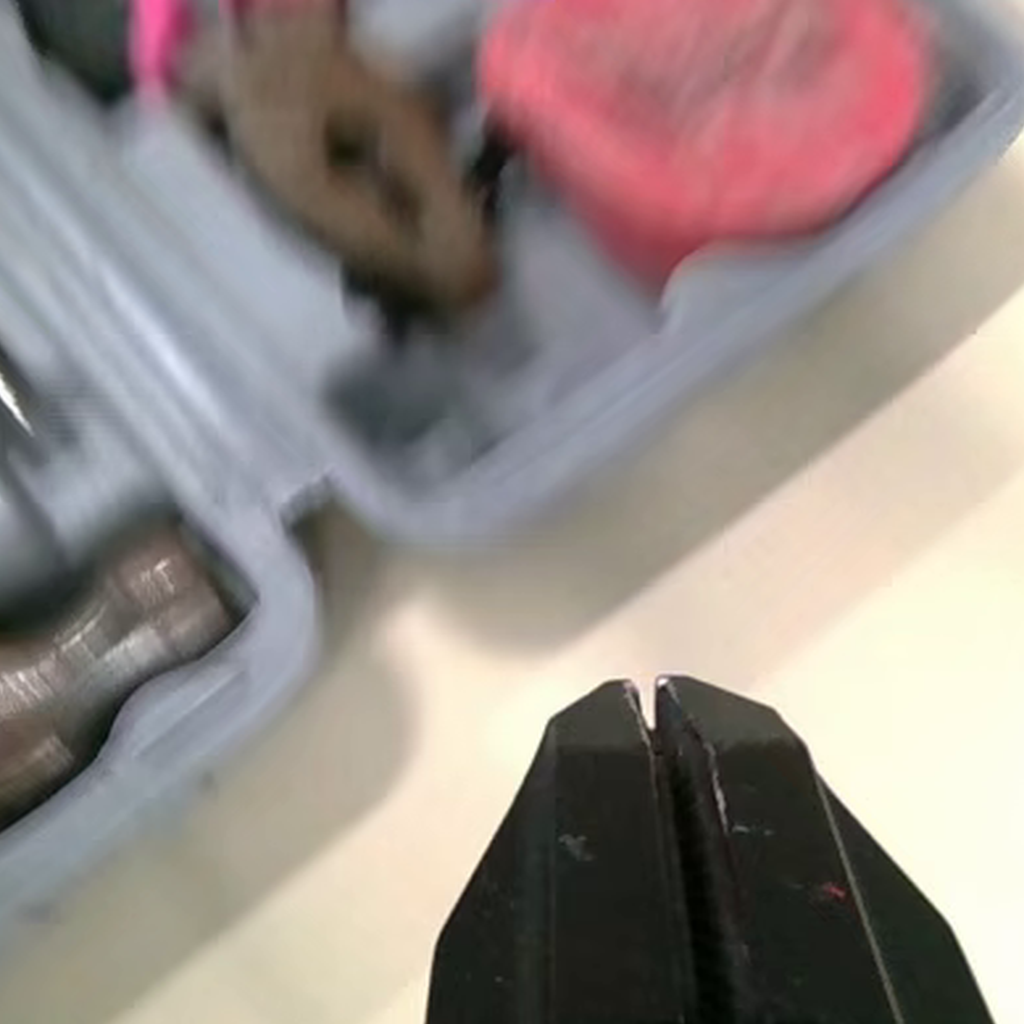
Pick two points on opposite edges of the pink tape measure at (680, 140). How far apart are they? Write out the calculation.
True size: about 5.4 cm
Opposite edges: (517, 140), (912, 140)
Size in the image = 912 - 517 = 395 px
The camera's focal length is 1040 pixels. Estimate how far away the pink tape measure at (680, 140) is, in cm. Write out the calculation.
Depth = focal length * true size / size in the image = 1040 * 5.4 / 395 = 14.2 cm
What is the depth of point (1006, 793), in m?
0.133
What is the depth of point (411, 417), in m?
0.137
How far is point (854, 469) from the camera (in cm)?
14.1
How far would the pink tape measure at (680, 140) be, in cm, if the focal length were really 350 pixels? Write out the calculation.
Depth = focal length * true size / size in the image = 350 * 5.4 / 395 = 4.8 cm
